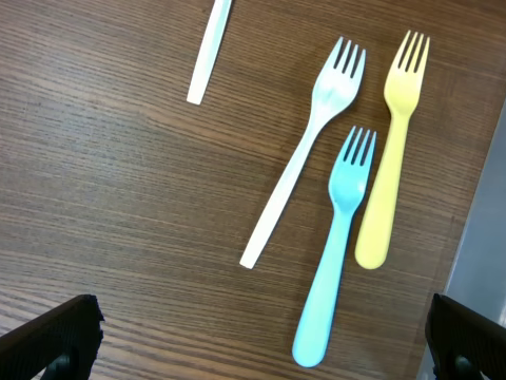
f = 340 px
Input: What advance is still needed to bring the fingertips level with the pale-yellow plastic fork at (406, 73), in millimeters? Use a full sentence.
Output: In the pointing direction, the distance still to close between the jaws and the pale-yellow plastic fork at (406, 73) is 174 millimeters.
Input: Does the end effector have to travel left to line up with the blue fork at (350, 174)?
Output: no
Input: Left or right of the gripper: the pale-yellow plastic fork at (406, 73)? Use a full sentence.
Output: In this image, the pale-yellow plastic fork at (406, 73) sits on the gripper's right.
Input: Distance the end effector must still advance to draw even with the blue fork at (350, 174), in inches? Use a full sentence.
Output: The blue fork at (350, 174) lies ahead of the gripper tips, along the gripper axis, by 5.5 inches.
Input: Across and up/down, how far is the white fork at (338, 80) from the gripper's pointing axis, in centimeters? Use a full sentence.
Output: The sideways and vertical offset from the gripper's axis to the white fork at (338, 80) is 4.8 centimeters right and 3.9 centimeters up.
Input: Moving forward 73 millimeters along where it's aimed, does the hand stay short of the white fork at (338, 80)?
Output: yes
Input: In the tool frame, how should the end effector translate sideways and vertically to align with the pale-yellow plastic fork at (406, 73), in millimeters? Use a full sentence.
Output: To center the pale-yellow plastic fork at (406, 73) on the tool axis, the gripper moves 97 millimeters right and 42 millimeters up.
